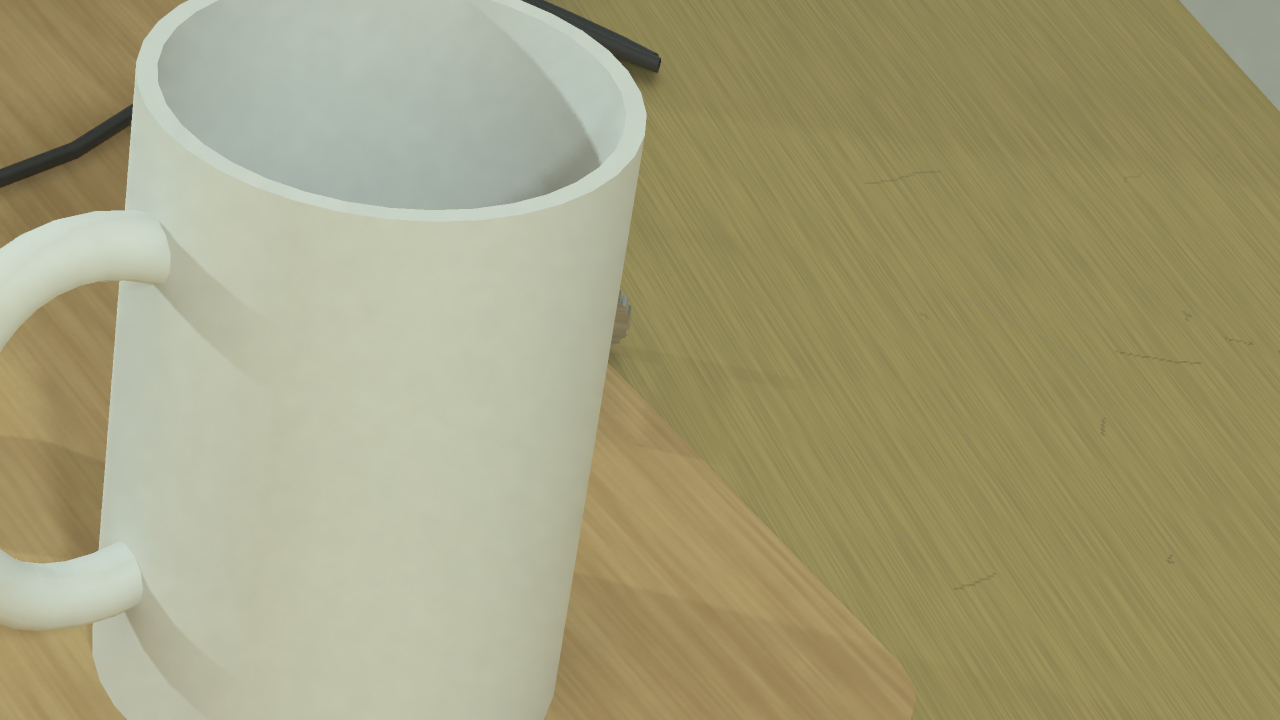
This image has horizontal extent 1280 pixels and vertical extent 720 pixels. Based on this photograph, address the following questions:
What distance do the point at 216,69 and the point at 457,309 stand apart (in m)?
0.067

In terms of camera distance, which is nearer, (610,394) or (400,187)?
(400,187)

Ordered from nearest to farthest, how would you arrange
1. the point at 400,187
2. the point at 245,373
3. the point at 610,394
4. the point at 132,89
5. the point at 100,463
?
the point at 245,373 < the point at 400,187 < the point at 100,463 < the point at 610,394 < the point at 132,89

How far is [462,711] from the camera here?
554 mm

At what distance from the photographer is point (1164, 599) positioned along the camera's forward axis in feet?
2.069

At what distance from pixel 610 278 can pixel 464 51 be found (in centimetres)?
5.2

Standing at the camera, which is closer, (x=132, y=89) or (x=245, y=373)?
(x=245, y=373)

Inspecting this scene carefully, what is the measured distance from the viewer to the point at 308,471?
0.523 m

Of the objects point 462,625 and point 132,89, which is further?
point 132,89

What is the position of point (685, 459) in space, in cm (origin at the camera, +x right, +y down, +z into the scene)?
(0.8, 1.7, 64.5)

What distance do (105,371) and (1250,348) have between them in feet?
0.714

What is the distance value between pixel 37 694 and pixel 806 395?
165 millimetres

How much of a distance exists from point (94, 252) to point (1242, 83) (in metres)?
0.355

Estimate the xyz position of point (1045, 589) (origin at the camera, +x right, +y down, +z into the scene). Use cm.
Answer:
(6.9, 3.9, 62.8)

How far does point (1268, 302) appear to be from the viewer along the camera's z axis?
72.0 centimetres

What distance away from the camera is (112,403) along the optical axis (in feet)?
1.806

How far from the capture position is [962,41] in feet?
2.610

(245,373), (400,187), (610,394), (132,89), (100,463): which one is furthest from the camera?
(132,89)

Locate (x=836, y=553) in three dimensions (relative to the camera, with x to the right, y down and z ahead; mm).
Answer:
(33, 33, 628)

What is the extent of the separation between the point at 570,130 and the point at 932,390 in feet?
0.462

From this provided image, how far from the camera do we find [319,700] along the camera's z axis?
545 mm

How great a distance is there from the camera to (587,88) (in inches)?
21.70

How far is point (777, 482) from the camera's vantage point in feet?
2.113
